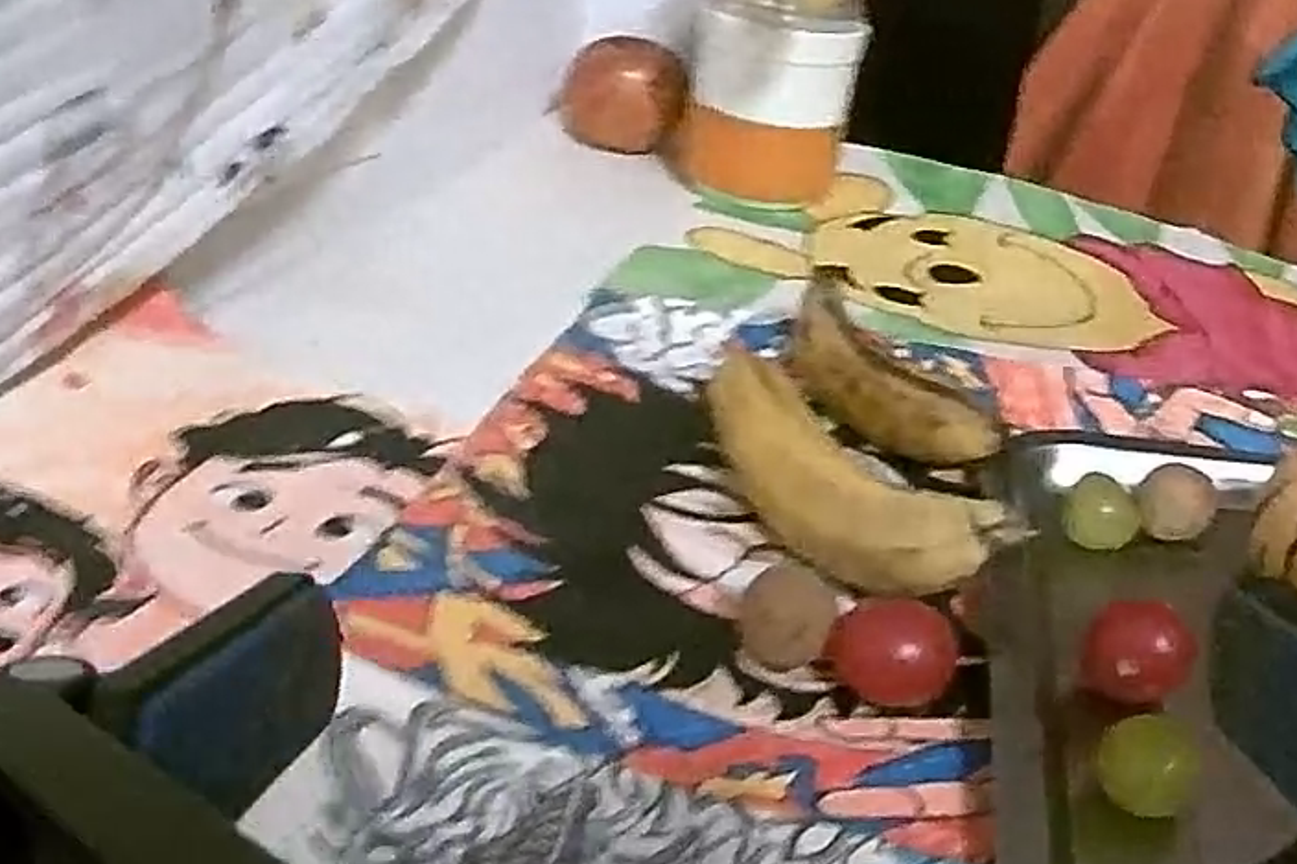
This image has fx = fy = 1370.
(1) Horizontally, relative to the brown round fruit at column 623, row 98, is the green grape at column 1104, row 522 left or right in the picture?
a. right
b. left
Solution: a
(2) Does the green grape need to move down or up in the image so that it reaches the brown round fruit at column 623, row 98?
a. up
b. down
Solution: a
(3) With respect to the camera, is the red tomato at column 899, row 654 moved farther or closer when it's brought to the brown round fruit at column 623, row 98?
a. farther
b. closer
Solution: a
